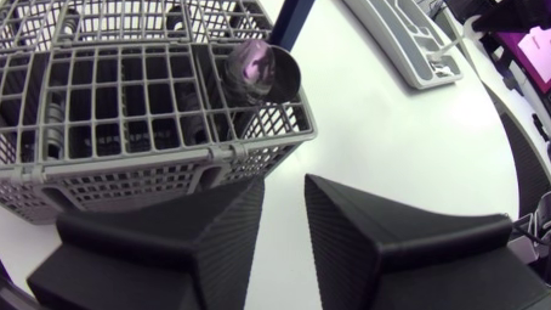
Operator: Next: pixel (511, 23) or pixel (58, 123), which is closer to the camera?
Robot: pixel (58, 123)
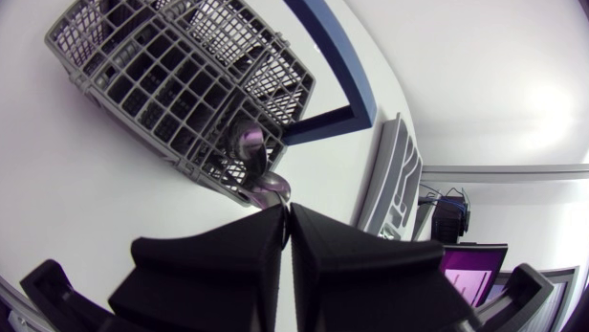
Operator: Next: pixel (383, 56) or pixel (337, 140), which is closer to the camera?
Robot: pixel (337, 140)
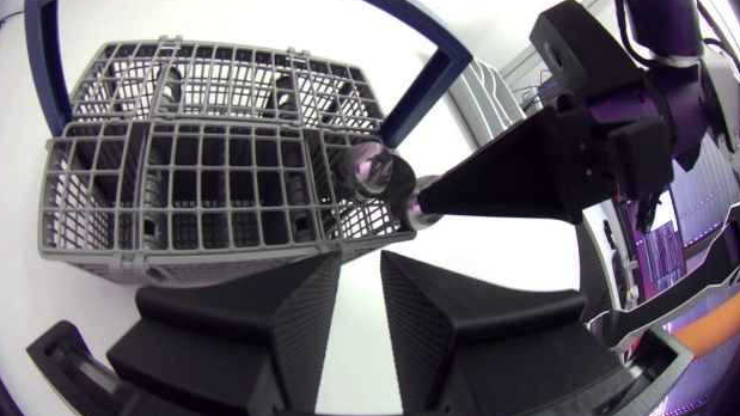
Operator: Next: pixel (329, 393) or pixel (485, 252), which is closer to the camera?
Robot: pixel (329, 393)
